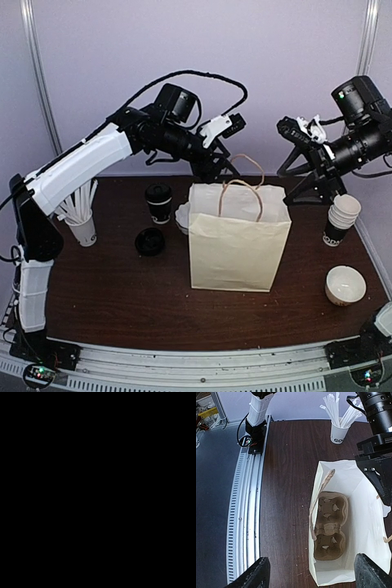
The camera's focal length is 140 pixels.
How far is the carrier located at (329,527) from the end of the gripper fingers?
315 millimeters.

